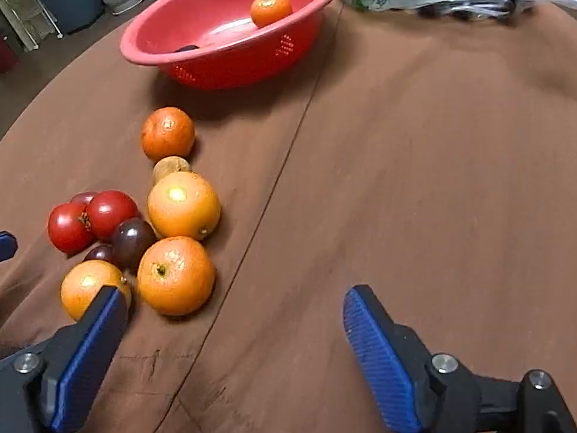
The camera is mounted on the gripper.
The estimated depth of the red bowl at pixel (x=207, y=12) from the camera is 34.0 centimeters.
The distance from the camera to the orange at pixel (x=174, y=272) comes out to 15.7 centimeters.
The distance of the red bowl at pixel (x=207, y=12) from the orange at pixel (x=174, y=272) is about 28.8 centimeters.
